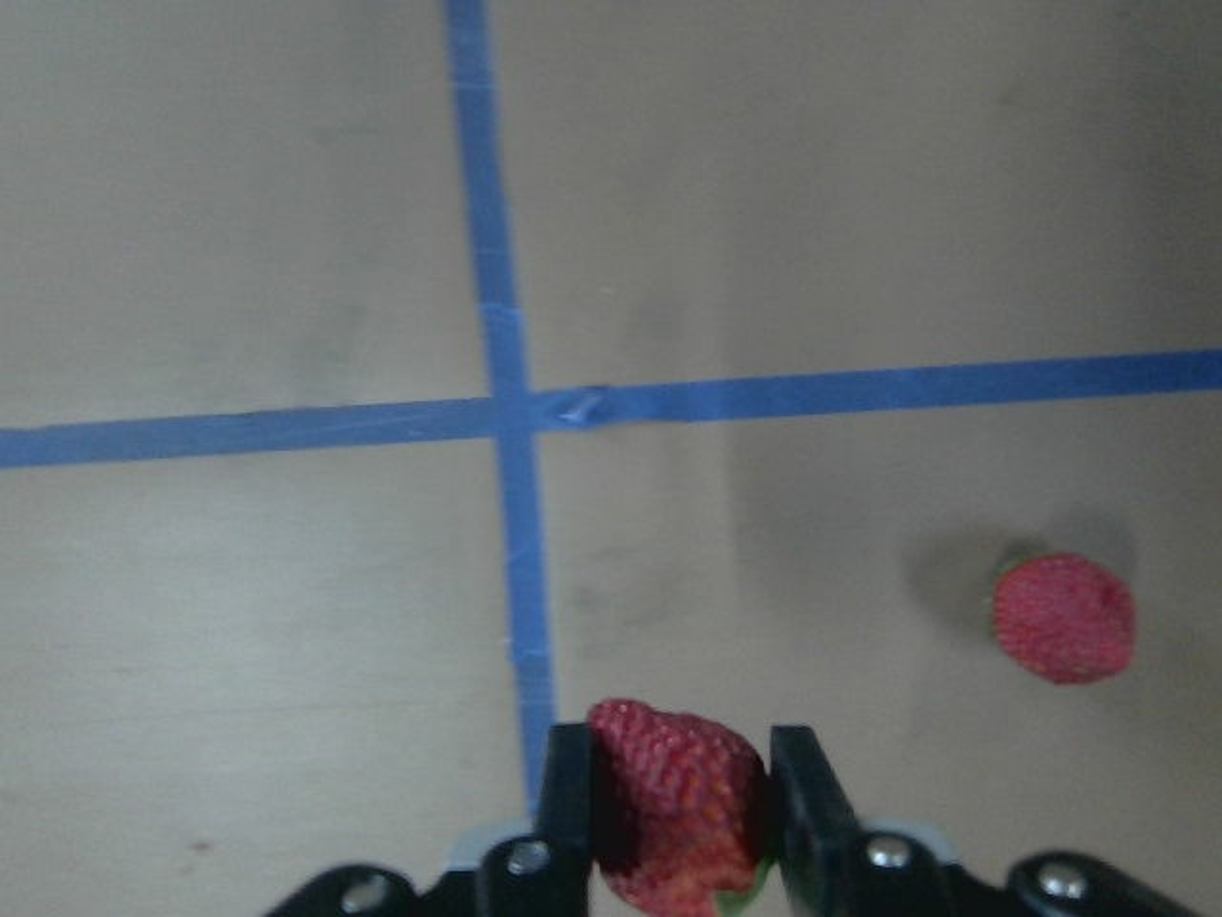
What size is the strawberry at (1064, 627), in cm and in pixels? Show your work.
Real size ≈ 2.9 cm
Edges: (1064, 554), (1064, 682)
Size in the image = 682 - 554 = 128 px
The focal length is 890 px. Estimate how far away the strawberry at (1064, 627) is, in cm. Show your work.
Distance = focal length × real size / size in the image = 890 × 2.9 / 128 = 20.2 cm
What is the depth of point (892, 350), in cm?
21.4
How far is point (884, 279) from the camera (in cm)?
21.1
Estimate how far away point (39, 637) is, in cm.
22.4
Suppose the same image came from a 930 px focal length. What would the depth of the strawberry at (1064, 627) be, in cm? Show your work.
Distance = focal length × real size / size in the image = 930 × 2.9 / 128 = 21.1 cm
